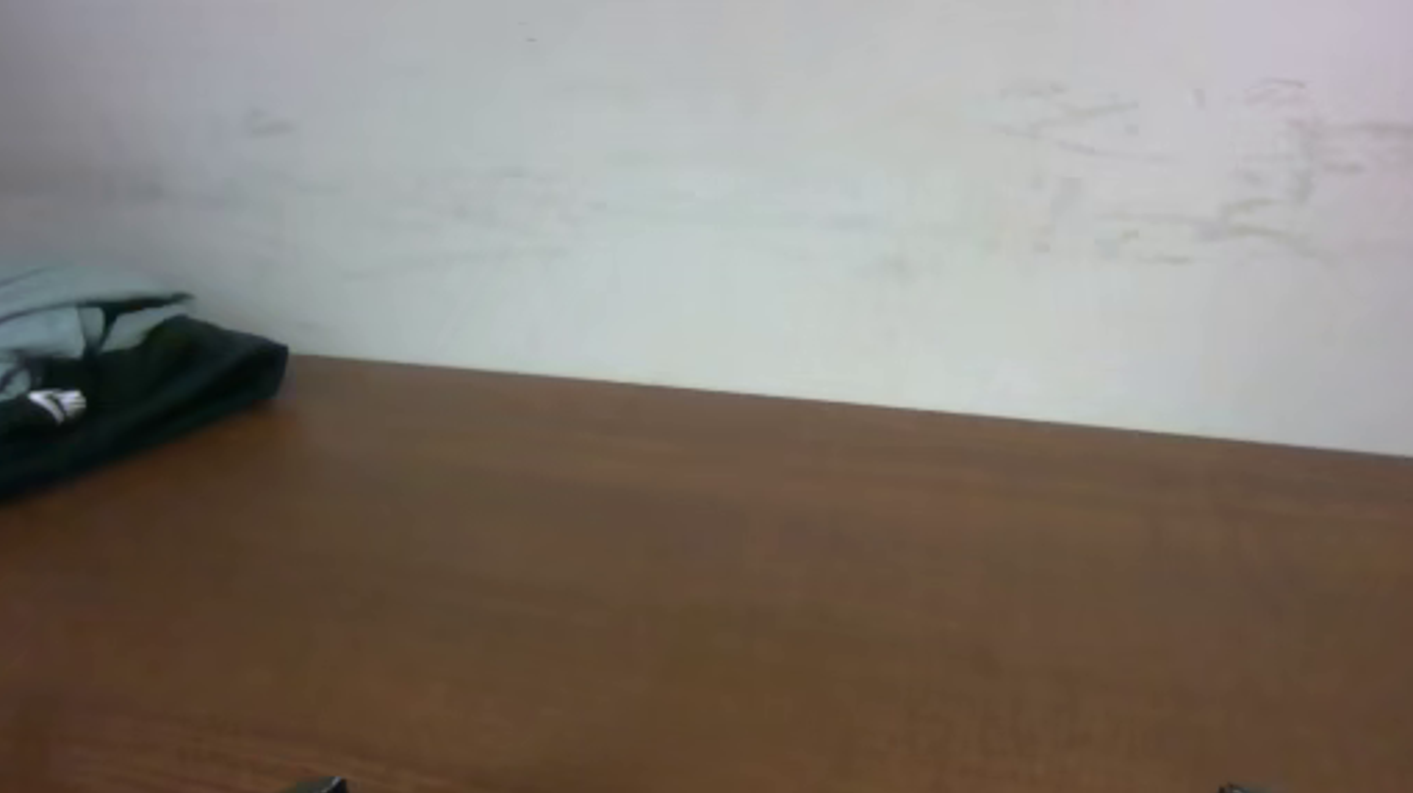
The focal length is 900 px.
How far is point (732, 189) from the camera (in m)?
0.588
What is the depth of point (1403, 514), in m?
0.498
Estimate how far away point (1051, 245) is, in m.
0.562
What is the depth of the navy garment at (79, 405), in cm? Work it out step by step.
Actual size ≈ 7.0 cm
Opposite edges: (63, 357), (100, 465)
Size in pixels = sqrt((100 - 63)^2 + (465 - 357)^2) = 114 px
Depth = focal length * actual size / size in pixels = 900 * 7.0 / 114 = 55.3 cm
